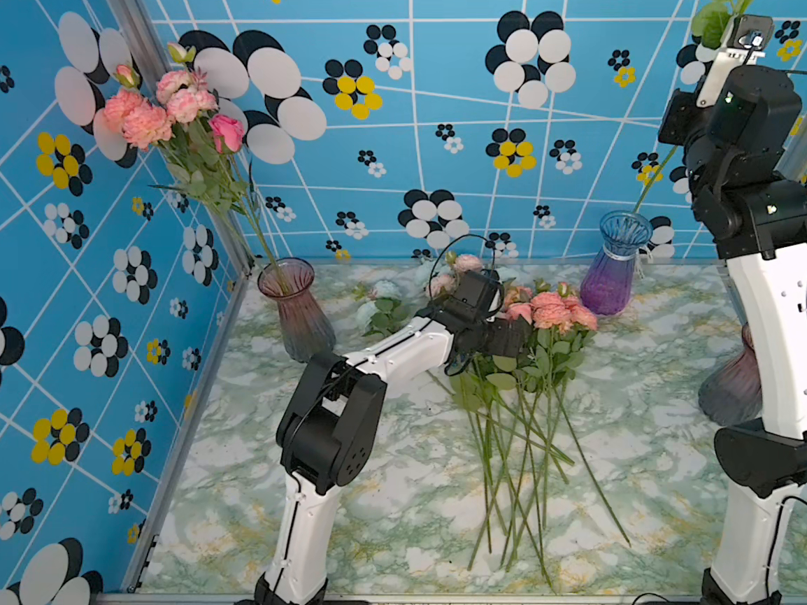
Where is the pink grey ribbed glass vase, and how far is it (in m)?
(309, 338), 0.992 m
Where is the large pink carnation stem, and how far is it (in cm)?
(136, 121), 74.5 cm
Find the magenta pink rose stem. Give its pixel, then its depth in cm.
(226, 131), 79.8 cm
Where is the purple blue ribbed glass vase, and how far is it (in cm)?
(610, 271), 103.5 cm
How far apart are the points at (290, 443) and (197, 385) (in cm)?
62.0
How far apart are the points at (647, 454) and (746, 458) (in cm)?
41.3
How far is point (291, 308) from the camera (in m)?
0.926
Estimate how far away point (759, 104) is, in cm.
45.4
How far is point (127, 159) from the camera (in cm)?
83.9
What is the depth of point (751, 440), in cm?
51.9
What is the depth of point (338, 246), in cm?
124.4
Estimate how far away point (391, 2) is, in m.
0.840
